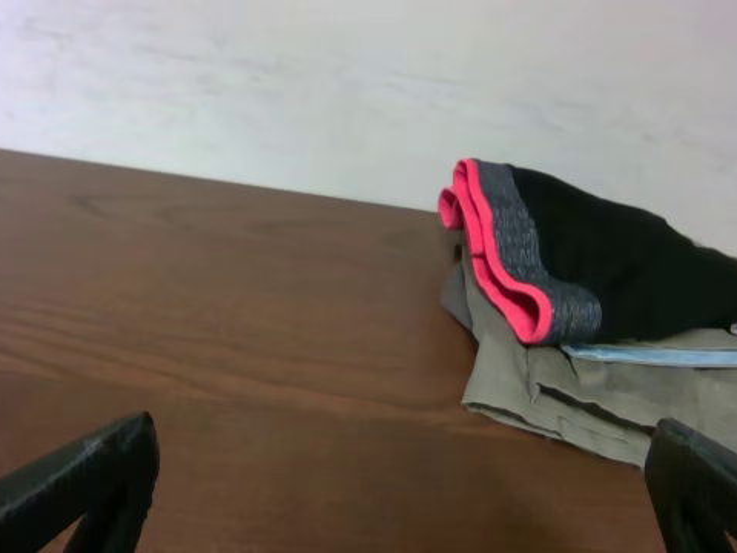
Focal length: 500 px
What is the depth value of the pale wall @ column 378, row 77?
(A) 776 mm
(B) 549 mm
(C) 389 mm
(B)
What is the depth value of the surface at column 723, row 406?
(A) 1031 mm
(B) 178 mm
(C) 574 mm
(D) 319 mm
(D)
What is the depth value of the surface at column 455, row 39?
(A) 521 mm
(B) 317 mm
(A)
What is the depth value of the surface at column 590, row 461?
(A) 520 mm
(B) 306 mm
(B)
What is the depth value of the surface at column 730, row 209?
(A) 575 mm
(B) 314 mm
(A)
